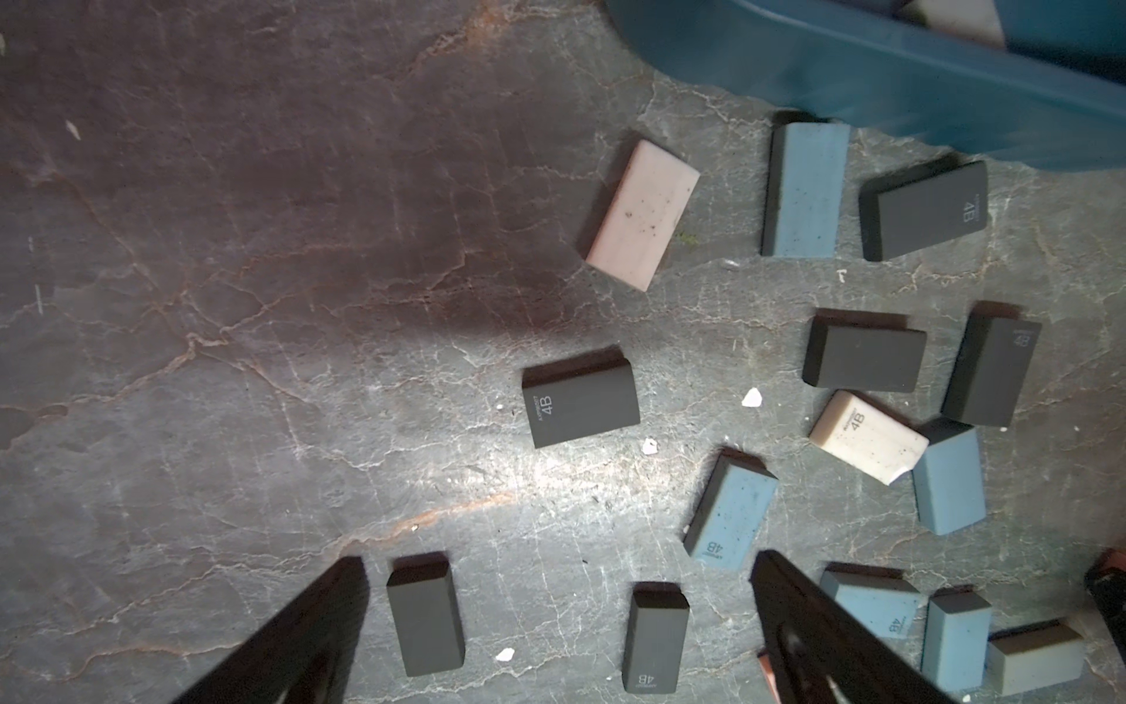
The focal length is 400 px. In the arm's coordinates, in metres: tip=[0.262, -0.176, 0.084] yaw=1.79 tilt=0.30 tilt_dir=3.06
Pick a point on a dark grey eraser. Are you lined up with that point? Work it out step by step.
Dark grey eraser: at (658, 609)
Where the gripper would land: (544, 452)
Gap right in the picture: about 0.051 m
Gap up in the picture: about -0.074 m
Picture right, in the arm's axes = (cos(yaw), sin(yaw)) = (cos(1.79), sin(1.79)) = (-0.217, 0.976)
Picture up, in the arm's axes = (-sin(yaw), cos(yaw)) = (-0.976, -0.217)
Move = gap right * picture right + gap up * picture up = 0.051 * (-0.217, 0.976) + (-0.074) * (-0.976, -0.217) = (0.061, 0.066) m
New position = tip + move = (0.262, -0.176) + (0.061, 0.066) = (0.323, -0.110) m
Length of the move = sqrt(0.061^2 + 0.066^2) = 0.090 m
Lined up (within 0.02 m)? 0.090 >= 0.02, so no
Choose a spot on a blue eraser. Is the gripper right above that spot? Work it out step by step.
Blue eraser: at (811, 145)
Where the gripper would land: (544, 452)
Gap right in the picture: about 0.098 m
Gap up in the picture: about 0.108 m
Picture right, in the arm's axes = (cos(yaw), sin(yaw)) = (cos(1.79), sin(1.79)) = (-0.217, 0.976)
Picture up, in the arm's axes = (-sin(yaw), cos(yaw)) = (-0.976, -0.217)
Move = gap right * picture right + gap up * picture up = 0.098 * (-0.217, 0.976) + 0.108 * (-0.976, -0.217) = (-0.127, 0.072) m
New position = tip + move = (0.262, -0.176) + (-0.127, 0.072) = (0.135, -0.104) m
Length of the move = sqrt((-0.127)^2 + 0.072^2) = 0.146 m
Lined up (within 0.02 m)? 0.146 >= 0.02, so no
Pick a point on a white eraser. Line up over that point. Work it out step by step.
White eraser: at (858, 433)
Where the gripper would land: (544, 452)
Gap right in the picture: about 0.134 m
Gap up in the picture: about 0.003 m
Picture right, in the arm's axes = (cos(yaw), sin(yaw)) = (cos(1.79), sin(1.79)) = (-0.217, 0.976)
Picture up, in the arm's axes = (-sin(yaw), cos(yaw)) = (-0.976, -0.217)
Move = gap right * picture right + gap up * picture up = 0.134 * (-0.217, 0.976) + 0.003 * (-0.976, -0.217) = (-0.032, 0.130) m
New position = tip + move = (0.262, -0.176) + (-0.032, 0.130) = (0.230, -0.046) m
Length of the move = sqrt((-0.032)^2 + 0.130^2) = 0.134 m
Lined up already (within 0.02 m)? 0.134 >= 0.02, so no
